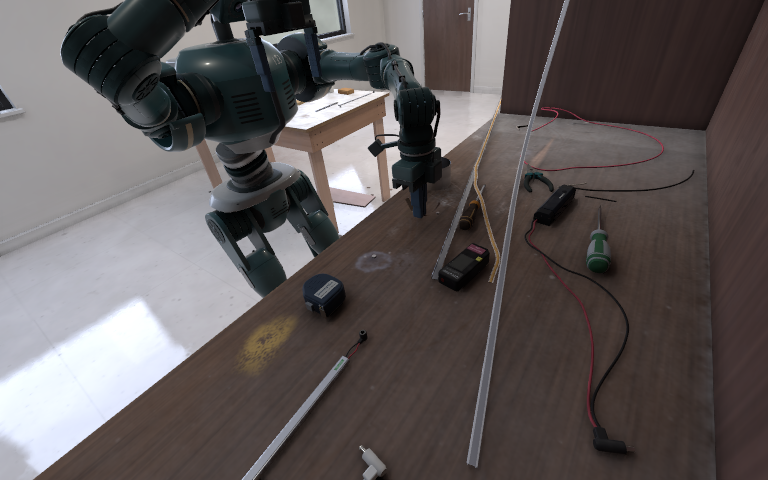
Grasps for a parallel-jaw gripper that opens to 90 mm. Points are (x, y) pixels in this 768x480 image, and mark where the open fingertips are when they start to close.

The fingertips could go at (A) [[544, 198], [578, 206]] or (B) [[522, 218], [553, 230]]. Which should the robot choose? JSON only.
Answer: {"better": "A", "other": "slips"}

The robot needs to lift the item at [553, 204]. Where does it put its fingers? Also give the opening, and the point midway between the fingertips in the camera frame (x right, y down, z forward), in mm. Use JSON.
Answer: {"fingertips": [[542, 201], [573, 210]], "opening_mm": 65, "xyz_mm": [367, -72, 723]}

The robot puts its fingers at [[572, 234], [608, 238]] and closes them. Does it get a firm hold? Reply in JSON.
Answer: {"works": false, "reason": "slips"}

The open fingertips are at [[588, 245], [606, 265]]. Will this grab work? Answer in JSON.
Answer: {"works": false, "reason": "too_narrow"}

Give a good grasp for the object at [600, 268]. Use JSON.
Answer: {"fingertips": [[579, 251], [614, 258]]}

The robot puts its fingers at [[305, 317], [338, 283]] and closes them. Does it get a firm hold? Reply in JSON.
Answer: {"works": true}

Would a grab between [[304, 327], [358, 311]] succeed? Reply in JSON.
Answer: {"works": false, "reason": "slips"}

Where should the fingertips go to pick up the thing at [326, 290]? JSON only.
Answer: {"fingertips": [[300, 306], [350, 290]]}

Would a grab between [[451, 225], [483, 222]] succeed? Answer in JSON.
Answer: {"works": true}

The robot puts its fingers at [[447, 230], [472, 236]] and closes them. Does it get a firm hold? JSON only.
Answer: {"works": false, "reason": "misses"}

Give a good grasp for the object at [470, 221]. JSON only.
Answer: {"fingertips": [[453, 216], [486, 222]]}

